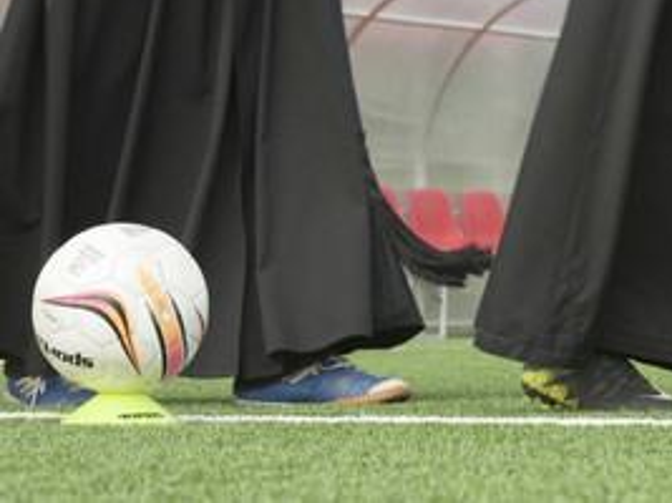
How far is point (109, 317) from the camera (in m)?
6.055
